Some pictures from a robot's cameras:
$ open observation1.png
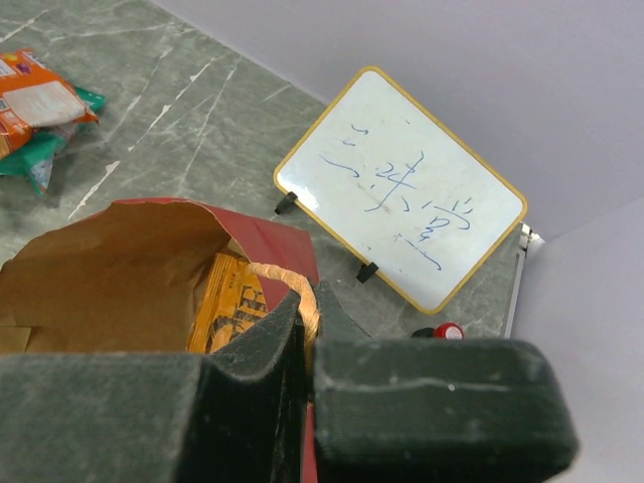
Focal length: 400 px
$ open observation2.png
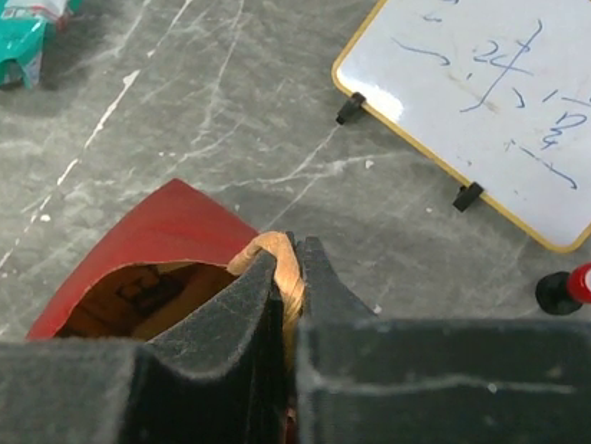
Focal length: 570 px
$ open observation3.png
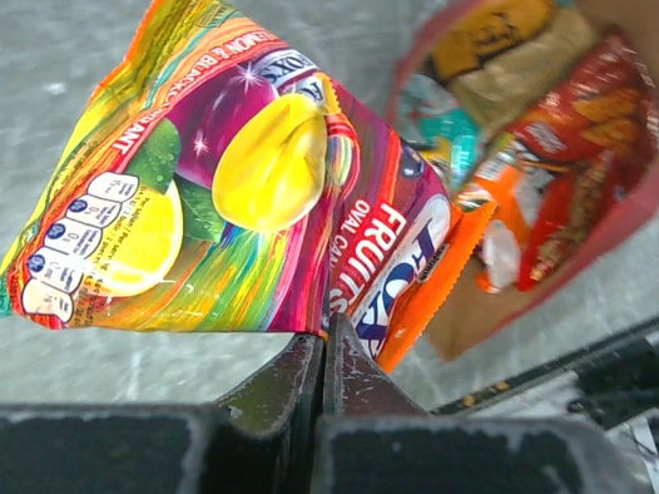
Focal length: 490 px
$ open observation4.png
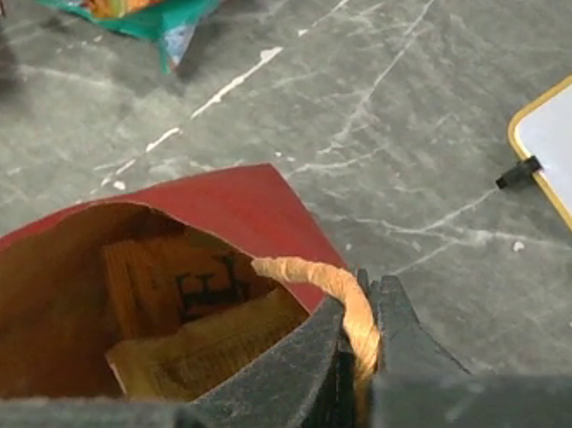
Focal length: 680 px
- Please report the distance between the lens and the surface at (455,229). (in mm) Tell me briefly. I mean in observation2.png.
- Looks like 563 millimeters.
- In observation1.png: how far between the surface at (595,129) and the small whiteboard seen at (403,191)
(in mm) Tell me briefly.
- approx 265 millimeters
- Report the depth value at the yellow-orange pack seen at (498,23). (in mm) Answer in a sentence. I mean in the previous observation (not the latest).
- The yellow-orange pack seen at (498,23) sits about 433 millimeters away.
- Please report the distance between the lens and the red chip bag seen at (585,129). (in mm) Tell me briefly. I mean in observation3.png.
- 475 millimeters from the camera.
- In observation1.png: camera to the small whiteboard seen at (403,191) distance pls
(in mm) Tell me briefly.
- 540 millimeters, roughly.
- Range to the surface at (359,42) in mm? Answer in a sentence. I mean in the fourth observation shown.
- That's 591 millimeters.
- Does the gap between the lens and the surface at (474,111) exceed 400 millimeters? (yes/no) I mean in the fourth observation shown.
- yes
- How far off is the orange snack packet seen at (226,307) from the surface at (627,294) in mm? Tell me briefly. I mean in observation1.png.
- Estimated: 490 millimeters.
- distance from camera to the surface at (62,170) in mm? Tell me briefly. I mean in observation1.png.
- Roughly 489 millimeters from the viewpoint.
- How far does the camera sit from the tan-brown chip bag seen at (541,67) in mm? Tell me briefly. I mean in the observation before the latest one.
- Looks like 458 millimeters.
